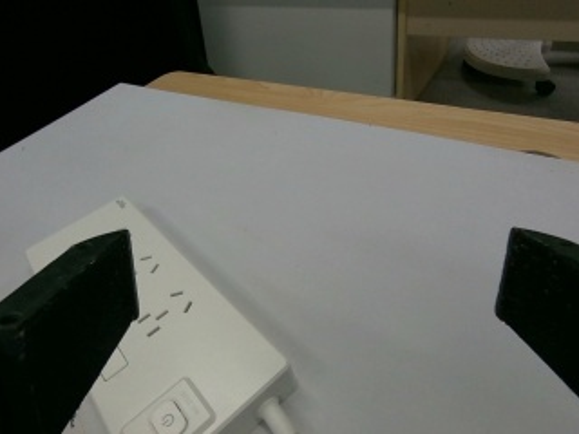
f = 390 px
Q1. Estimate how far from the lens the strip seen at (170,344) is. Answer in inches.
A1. 8.3 inches

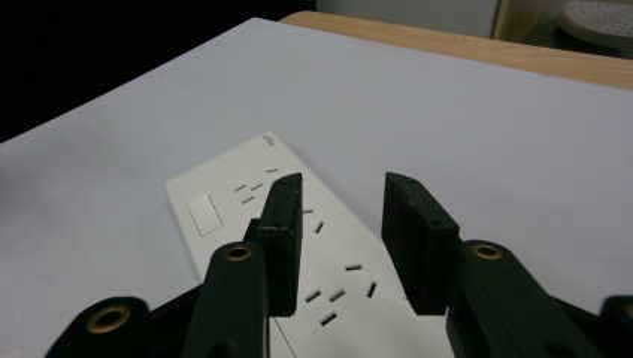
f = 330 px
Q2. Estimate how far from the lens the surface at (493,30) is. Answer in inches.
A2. 45.2 inches

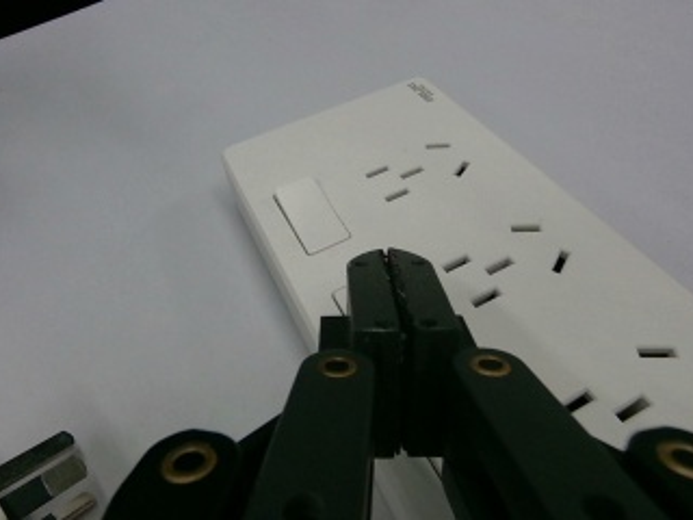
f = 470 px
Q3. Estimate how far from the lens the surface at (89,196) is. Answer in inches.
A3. 7.7 inches

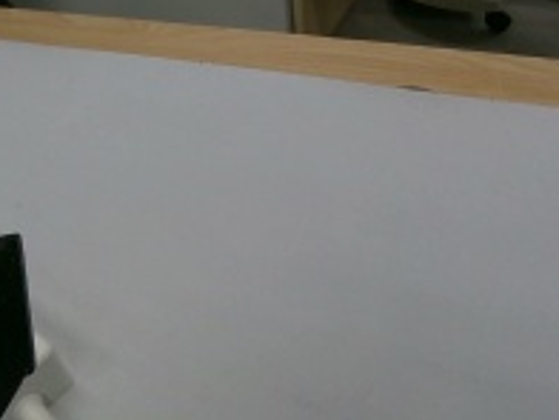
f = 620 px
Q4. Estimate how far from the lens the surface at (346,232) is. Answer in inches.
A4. 11.9 inches

